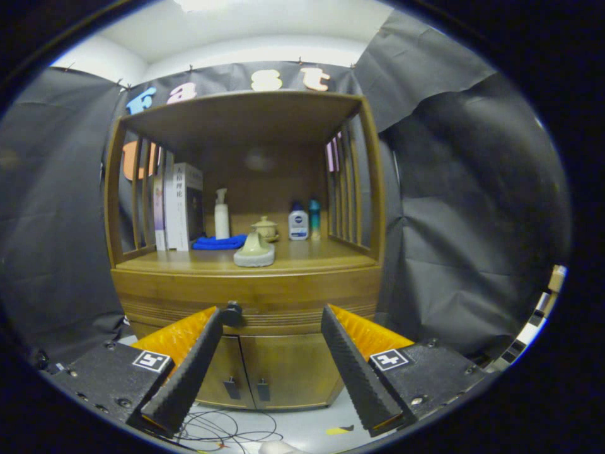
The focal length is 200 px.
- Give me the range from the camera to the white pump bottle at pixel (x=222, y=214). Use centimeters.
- 61.3 cm from the camera.
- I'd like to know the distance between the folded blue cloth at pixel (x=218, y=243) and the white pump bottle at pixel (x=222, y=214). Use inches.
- Approximately 5.6 in.
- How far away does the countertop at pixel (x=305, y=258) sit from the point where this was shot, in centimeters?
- 41.9 cm.
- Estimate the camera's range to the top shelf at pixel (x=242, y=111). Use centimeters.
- Around 37.6 cm.
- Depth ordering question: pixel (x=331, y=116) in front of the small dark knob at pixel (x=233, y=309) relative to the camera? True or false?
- False.
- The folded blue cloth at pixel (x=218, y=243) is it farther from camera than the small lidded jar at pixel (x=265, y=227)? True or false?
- False.
